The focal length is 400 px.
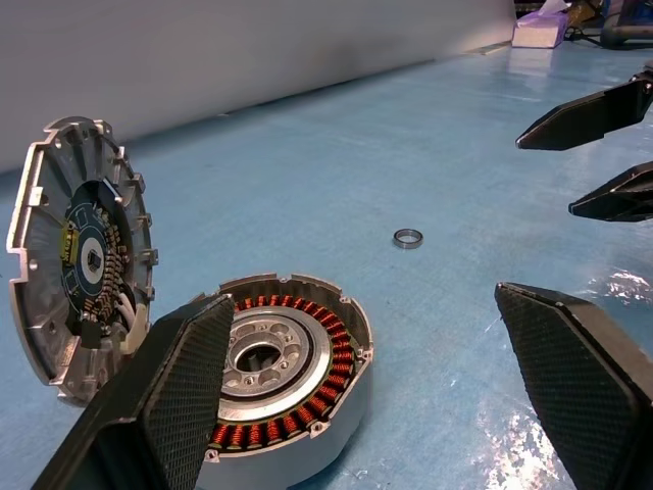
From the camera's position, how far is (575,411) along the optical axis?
7.3 centimetres

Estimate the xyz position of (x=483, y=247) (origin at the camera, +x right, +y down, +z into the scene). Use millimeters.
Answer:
(114, -1, 293)

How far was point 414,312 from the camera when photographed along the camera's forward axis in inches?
9.55

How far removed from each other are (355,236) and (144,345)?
0.793 feet

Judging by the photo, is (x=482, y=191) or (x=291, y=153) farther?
(x=291, y=153)

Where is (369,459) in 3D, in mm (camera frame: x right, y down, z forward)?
(18, 88, 167)

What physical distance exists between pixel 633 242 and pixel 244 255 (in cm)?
28.5

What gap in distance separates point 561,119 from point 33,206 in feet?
0.85

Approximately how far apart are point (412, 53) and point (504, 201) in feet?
1.99

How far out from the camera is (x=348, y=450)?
0.559 ft

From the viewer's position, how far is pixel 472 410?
0.19m

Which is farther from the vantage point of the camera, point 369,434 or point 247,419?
point 369,434

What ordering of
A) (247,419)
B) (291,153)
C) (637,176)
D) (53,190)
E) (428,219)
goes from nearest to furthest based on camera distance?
(53,190) < (247,419) < (637,176) < (428,219) < (291,153)

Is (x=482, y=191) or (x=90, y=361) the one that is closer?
(x=90, y=361)

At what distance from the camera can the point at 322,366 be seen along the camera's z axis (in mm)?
156

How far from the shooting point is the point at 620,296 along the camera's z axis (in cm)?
24.7

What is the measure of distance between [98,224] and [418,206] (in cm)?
26.1

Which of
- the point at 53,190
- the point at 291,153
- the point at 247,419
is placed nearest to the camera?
the point at 53,190

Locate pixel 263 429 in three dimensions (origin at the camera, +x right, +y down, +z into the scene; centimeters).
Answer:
(-2.1, 6.1, 13.5)

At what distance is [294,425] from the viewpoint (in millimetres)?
136

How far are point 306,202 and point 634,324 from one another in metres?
0.25

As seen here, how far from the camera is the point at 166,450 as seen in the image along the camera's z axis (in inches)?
2.60

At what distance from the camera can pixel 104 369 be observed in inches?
4.54
